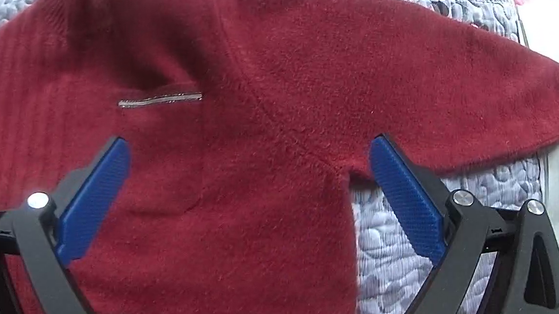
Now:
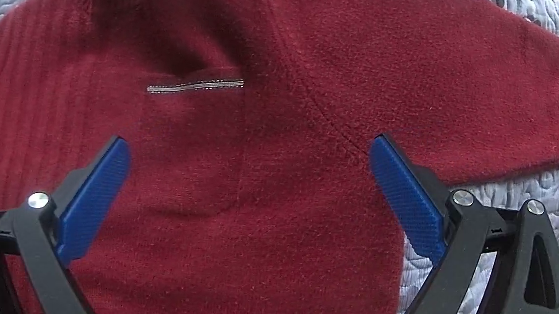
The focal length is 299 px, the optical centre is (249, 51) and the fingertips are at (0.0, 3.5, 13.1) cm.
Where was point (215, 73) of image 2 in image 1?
[177, 88]
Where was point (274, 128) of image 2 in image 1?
[230, 134]
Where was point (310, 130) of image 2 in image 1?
[261, 134]
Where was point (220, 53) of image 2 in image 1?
[181, 69]
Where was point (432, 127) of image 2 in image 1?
[374, 128]
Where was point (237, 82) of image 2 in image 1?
[196, 94]
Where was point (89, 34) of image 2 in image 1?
[65, 55]
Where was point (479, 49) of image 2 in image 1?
[421, 56]
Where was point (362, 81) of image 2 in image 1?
[306, 90]
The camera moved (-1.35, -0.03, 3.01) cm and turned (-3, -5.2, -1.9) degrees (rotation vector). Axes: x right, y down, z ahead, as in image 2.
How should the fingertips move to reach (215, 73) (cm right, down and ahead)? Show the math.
In image 1: (177, 88)
Lens distortion: too large to triangulate
Estimated depth ≈ 22.1 cm
Right of the camera = (x - centre x) · depth / focal length = (215 - 249) · 22.1 / 299 = -2.5 cm
Down from the camera = (y - centre y) · depth / focal length = (73 - 51) · 22.1 / 299 = 1.6 cm
Offset = (right, down, depth) - fingertips = (-2.5, 1.6, 22.1) - (0.0, 3.5, 13.1) = (-2.5, -1.9, 9.0) cm
Between the fingers? no
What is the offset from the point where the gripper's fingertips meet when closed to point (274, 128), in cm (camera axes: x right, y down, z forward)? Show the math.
In image 1: (230, 134)
Lens distortion: too large to triangulate
Estimated depth ≈ 20.1 cm
Right of the camera = (x - centre x) · depth / focal length = (274 - 249) · 20.1 / 299 = 1.7 cm
Down from the camera = (y - centre y) · depth / focal length = (128 - 51) · 20.1 / 299 = 5.2 cm
Offset = (right, down, depth) - fingertips = (1.7, 5.2, 20.1) - (0.0, 3.5, 13.1) = (1.7, 1.7, 7.0) cm
Between the fingers? no
